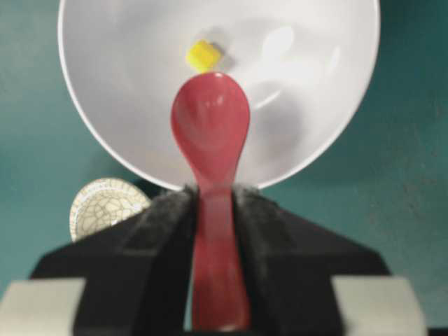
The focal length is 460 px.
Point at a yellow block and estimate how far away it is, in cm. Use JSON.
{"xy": [203, 54], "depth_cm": 23.3}
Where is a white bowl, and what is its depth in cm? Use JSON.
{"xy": [125, 132], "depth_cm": 22.9}
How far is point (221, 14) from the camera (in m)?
0.239
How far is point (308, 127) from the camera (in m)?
0.209
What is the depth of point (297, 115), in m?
0.221
